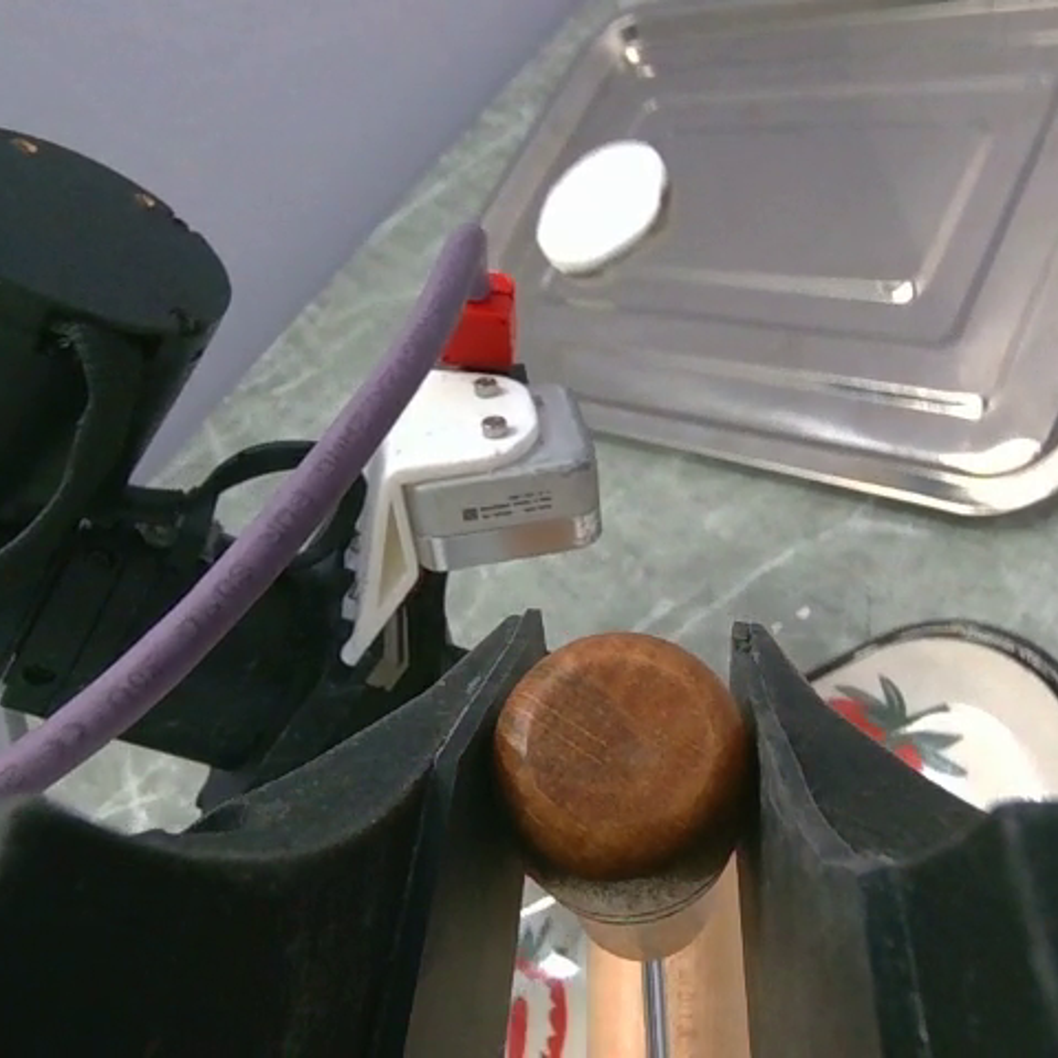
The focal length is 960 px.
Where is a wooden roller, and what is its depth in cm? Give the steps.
Pixel: (620, 732)
Edge pixels: (525, 845), (732, 845)
Size in the image = 732 - 525 = 207 px
Physical size ≈ 2.1 cm
Distance from the camera = focal length × physical size / size in the image = 960 × 2.1 / 207 = 9.7 cm
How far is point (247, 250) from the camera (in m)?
0.582
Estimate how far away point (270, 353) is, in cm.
57.9
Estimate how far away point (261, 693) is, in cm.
22.9
